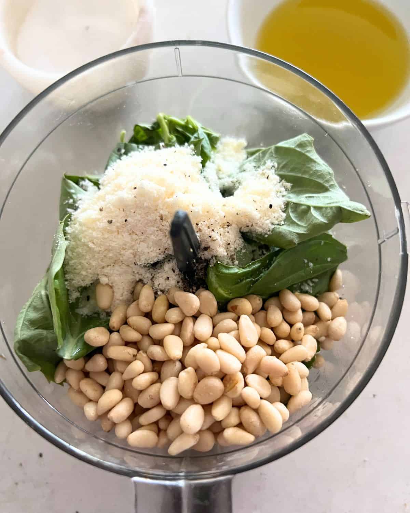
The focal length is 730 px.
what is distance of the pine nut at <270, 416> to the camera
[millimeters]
256 mm
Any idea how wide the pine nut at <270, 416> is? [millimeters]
7 mm
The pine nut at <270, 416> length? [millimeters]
12 mm
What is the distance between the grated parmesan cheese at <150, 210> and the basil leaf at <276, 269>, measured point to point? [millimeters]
52 mm
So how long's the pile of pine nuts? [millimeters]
103 mm
